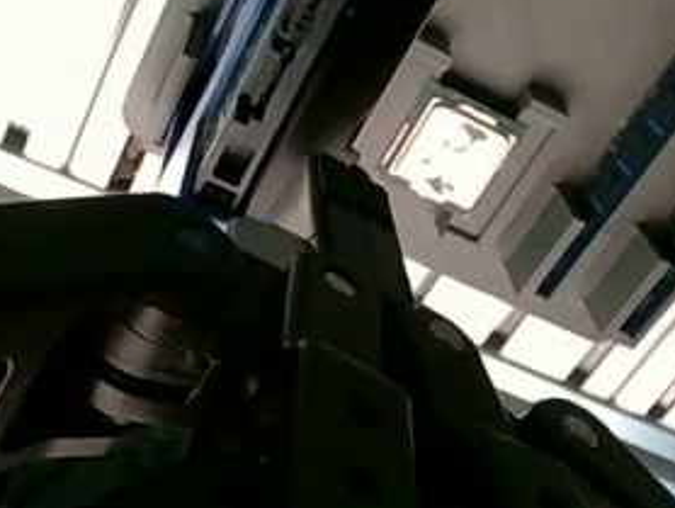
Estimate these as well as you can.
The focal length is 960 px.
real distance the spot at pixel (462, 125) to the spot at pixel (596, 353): 5.1 inches
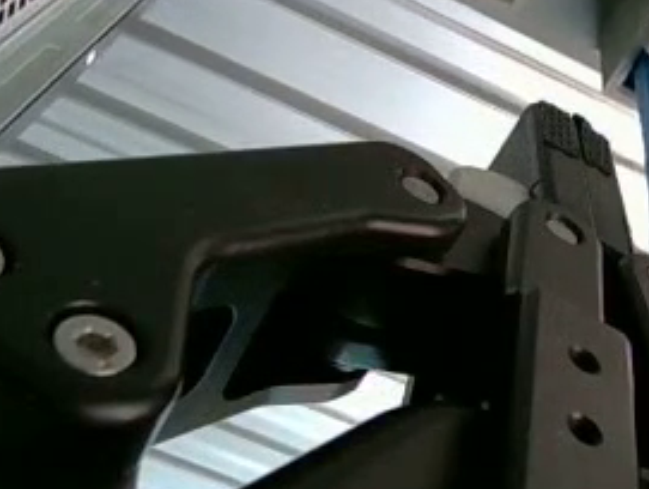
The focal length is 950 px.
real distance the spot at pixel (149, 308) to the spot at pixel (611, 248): 2.9 inches
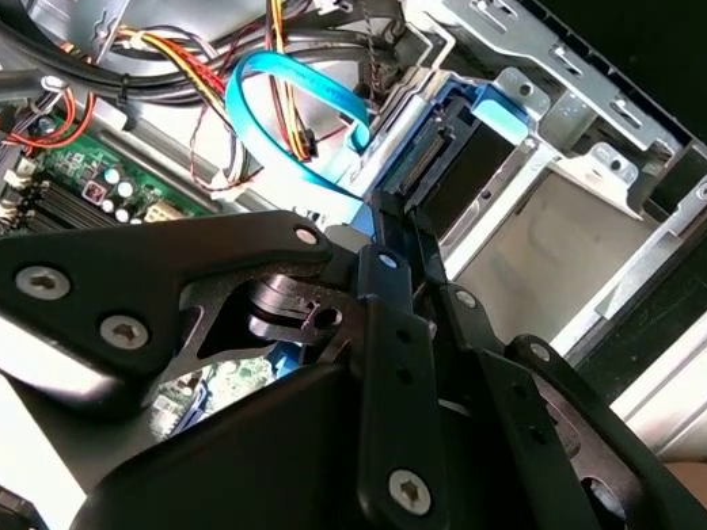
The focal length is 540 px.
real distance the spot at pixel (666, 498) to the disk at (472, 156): 4.1 inches
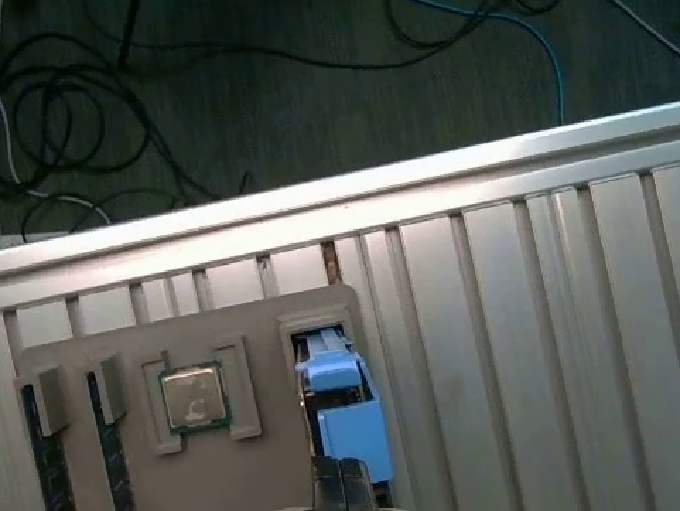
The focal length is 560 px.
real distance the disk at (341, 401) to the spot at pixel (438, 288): 6.4 inches
